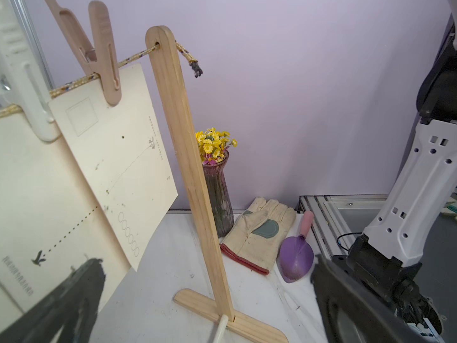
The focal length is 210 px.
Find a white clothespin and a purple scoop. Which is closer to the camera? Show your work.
White clothespin: pixel (24, 82), depth: about 11.7 cm
Purple scoop: pixel (295, 259), depth: about 48.0 cm
Comparison: 11.7 < 48.0
Closer to the camera: white clothespin
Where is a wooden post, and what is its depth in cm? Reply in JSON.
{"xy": [244, 325], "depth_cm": 38.7}
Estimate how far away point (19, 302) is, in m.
0.120
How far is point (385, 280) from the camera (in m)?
0.325
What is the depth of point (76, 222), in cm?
15.1
